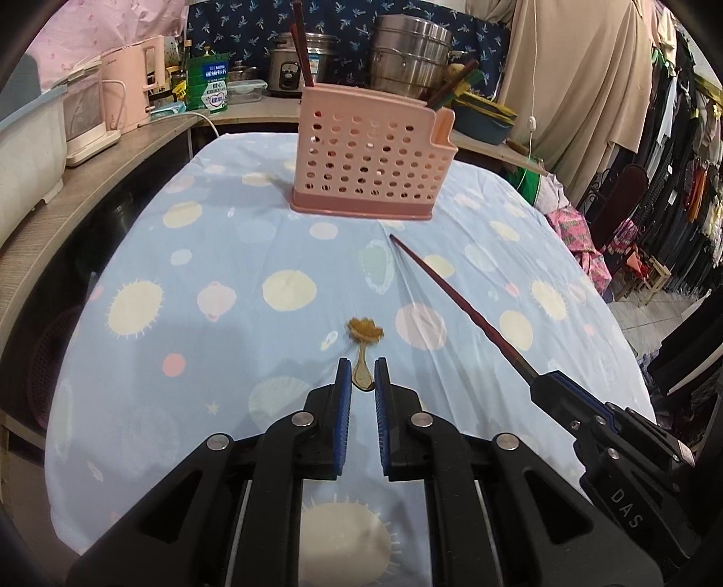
Given the blue patterned tablecloth near (226, 289) and the basket near (368, 158), return the one farther from the camera.
basket
Say the depth of the gold spoon near (364, 337). Answer in cm.
21.0
Determine whether the point at (151, 377) is located at a distance greater than 11 cm from the camera. Yes or no?
Yes.
